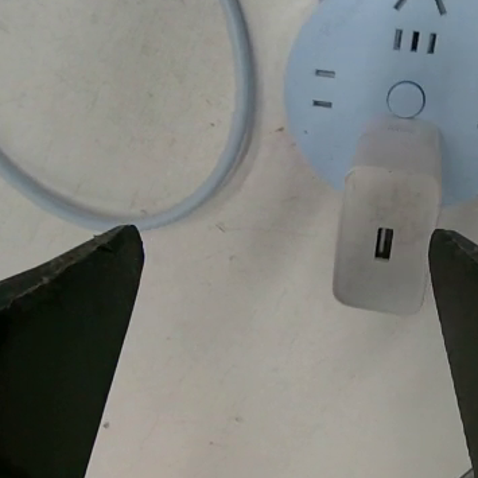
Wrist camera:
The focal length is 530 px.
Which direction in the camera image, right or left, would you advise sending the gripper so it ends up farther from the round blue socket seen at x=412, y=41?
left

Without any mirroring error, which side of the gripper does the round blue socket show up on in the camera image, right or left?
right

